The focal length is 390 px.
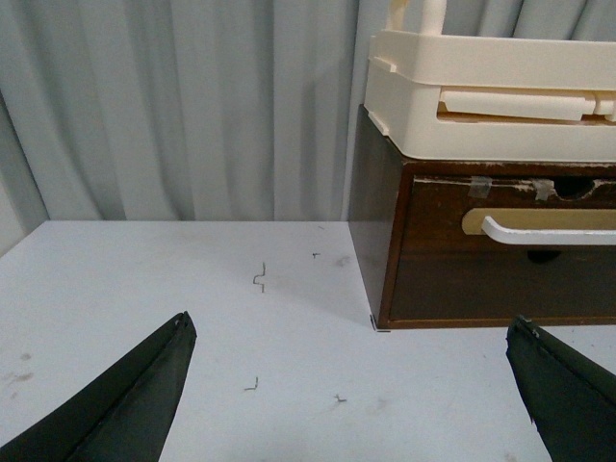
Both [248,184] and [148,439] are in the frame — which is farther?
[248,184]

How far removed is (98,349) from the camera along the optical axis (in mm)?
432

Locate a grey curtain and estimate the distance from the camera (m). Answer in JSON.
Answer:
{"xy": [192, 107], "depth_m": 0.578}

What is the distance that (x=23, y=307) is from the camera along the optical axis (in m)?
0.490

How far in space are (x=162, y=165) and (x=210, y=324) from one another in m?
0.304

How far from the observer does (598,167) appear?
363 millimetres

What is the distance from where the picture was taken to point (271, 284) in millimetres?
544

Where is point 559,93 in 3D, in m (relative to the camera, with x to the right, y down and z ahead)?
(0.221, -0.125, 0.334)

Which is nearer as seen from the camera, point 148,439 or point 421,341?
point 148,439

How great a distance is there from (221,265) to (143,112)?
259 millimetres

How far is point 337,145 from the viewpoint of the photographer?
624 millimetres

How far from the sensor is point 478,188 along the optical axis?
36.6 centimetres

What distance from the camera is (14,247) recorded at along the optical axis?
23.99 inches

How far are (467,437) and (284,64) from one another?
19.98 inches

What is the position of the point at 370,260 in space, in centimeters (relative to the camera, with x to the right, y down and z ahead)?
(8.0, 3.1, 49.4)

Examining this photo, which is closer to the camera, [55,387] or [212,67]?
[55,387]

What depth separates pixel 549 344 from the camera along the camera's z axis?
86mm

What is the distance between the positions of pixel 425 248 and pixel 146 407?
14.04 inches
